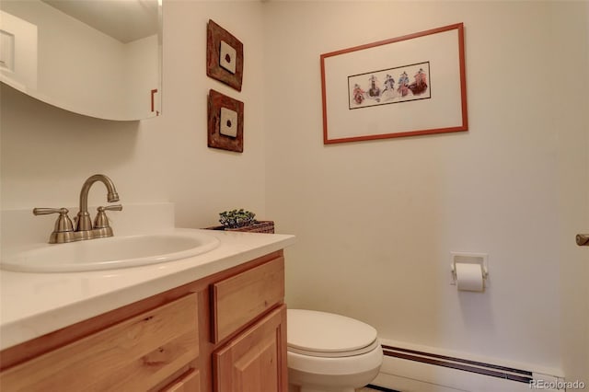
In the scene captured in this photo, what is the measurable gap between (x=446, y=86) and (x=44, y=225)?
1.62 m

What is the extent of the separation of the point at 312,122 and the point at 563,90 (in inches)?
43.1

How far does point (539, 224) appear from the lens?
121cm

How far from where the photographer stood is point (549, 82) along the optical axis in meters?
1.19

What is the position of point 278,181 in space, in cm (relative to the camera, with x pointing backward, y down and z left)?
(-172, -9, 10)

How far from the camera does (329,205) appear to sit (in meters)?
1.59

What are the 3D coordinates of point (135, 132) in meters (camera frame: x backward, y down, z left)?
(-1.00, -0.23, 0.57)

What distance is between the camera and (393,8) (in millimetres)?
1436

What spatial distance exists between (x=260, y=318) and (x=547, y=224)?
127 cm

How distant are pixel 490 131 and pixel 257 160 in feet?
3.91

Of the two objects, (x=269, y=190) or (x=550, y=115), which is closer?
(x=550, y=115)

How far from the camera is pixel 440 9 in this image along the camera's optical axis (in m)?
1.35

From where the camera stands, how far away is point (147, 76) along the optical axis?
1.00 meters

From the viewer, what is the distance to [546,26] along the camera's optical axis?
3.92 ft

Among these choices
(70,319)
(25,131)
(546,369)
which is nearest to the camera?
(70,319)

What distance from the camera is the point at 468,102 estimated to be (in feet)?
4.28

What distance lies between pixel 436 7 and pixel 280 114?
0.95 m

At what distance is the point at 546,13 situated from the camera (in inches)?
46.9

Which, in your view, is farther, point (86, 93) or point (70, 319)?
point (86, 93)

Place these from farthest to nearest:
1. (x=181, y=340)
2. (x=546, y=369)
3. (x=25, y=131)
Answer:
1. (x=546, y=369)
2. (x=25, y=131)
3. (x=181, y=340)

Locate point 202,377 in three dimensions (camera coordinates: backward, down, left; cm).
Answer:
(-58, 38, 19)

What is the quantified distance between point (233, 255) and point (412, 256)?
1079 millimetres
